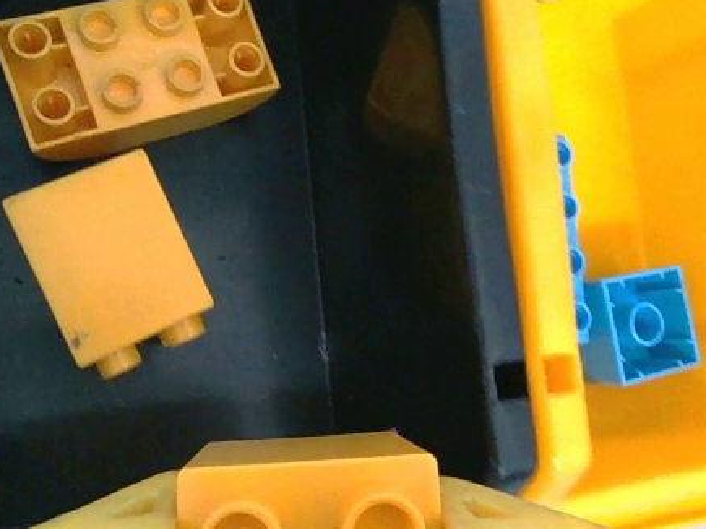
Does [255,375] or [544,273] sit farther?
[255,375]

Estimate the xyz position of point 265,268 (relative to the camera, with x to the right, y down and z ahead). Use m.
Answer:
(-0.025, 0.001, 0.178)

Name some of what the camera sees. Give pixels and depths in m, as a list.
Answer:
- yellow bin (520, 205): 0.118 m
- yellow brick (304, 503): 0.073 m
- black bin (270, 369): 0.176 m

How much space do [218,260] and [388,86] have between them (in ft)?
0.220

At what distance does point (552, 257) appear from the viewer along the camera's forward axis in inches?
4.70

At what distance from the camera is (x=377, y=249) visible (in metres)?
0.151

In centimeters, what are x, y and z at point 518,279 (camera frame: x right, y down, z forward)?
(3.0, 0.3, 11.8)

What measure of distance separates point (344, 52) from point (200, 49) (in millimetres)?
36

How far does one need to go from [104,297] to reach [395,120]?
0.239 feet

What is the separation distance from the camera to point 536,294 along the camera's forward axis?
11.7 centimetres

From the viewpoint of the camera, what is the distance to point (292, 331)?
17.9cm

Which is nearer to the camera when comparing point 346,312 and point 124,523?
point 124,523

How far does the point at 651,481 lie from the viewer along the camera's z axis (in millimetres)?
169

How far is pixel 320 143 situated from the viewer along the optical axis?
0.179m

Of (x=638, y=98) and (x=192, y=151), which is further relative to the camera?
(x=638, y=98)

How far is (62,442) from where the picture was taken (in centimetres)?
15.4

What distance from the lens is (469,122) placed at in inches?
4.72

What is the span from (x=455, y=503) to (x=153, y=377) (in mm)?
107
